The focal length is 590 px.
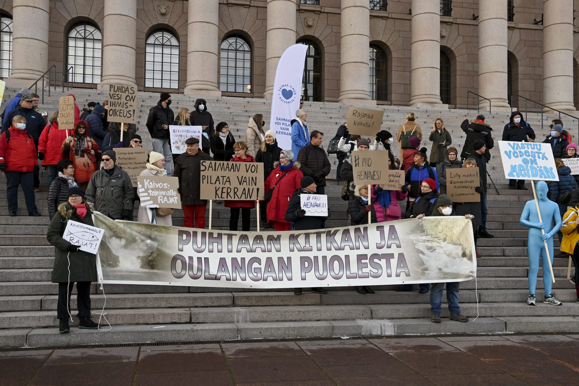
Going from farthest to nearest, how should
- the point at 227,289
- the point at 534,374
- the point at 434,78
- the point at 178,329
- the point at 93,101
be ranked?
1. the point at 434,78
2. the point at 93,101
3. the point at 227,289
4. the point at 178,329
5. the point at 534,374

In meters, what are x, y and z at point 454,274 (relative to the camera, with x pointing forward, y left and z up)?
(8.62, -2.42, -1.19)

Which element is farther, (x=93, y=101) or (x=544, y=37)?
(x=544, y=37)

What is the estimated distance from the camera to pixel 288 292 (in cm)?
915

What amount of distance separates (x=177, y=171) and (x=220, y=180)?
1158 millimetres

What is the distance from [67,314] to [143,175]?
256 centimetres

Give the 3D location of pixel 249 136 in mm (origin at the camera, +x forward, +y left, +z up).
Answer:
(13195, 897, 1268)

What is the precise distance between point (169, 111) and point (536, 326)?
332 inches

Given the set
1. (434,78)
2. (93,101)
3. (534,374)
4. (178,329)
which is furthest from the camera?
(434,78)

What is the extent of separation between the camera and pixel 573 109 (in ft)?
91.4

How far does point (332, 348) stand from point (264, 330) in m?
1.02

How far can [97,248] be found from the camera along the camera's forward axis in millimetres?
7844

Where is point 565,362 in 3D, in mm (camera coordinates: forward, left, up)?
(6914, -3250, -1993)

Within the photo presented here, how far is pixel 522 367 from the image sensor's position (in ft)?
21.9

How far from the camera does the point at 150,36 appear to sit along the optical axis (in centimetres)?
3017

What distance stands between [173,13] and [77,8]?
4.62 meters

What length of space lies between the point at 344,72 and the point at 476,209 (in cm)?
1537

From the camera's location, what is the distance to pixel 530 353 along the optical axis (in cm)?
732

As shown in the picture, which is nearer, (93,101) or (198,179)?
(198,179)

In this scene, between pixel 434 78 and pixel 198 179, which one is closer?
pixel 198 179

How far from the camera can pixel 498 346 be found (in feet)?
25.0

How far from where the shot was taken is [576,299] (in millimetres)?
9805

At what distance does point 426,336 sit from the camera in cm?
818
